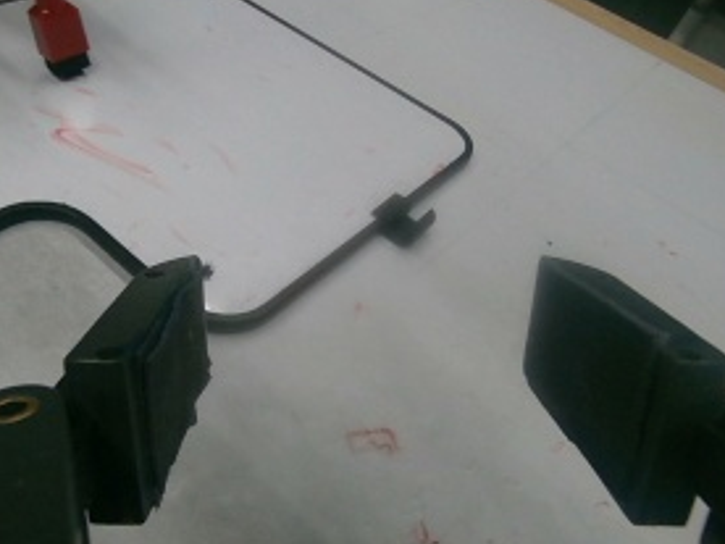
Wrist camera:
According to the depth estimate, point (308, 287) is 0.19 m from the camera.
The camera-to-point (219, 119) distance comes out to 0.23 m.
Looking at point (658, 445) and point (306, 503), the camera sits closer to point (658, 445).
